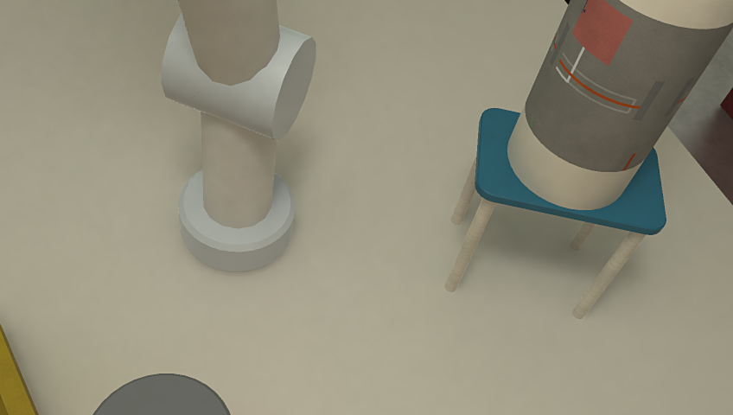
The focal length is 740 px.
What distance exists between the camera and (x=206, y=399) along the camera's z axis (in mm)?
403

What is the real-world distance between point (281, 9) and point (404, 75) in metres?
0.156

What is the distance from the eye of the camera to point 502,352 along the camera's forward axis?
0.579m

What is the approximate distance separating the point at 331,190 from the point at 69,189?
21.8 cm

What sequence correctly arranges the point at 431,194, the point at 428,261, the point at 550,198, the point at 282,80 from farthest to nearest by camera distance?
the point at 431,194 → the point at 428,261 → the point at 550,198 → the point at 282,80

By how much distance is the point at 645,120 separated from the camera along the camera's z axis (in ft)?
1.443

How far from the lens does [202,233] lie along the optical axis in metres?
0.562

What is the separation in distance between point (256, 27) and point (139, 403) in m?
0.212

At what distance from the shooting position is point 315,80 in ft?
2.416

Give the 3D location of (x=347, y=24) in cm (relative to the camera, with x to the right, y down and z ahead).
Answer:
(-2.1, -19.7, 79.8)

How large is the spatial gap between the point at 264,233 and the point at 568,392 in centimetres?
26.1

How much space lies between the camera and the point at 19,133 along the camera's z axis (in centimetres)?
63.9

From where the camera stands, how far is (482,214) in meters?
0.526

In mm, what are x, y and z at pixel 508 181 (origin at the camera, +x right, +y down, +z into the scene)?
(98, -18, 512)

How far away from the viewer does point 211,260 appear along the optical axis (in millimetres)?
575

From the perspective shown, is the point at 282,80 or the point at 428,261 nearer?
the point at 282,80

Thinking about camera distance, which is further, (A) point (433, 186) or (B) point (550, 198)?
(A) point (433, 186)

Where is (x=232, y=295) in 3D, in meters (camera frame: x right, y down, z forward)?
(-0.103, 0.068, 0.573)

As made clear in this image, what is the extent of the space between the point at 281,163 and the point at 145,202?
122mm

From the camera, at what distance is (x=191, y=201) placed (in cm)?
57.9

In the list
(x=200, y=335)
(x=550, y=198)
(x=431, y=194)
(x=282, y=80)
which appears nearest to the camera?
(x=282, y=80)

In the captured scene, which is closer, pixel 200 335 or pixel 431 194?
pixel 200 335

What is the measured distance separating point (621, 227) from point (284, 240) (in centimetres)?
25.3
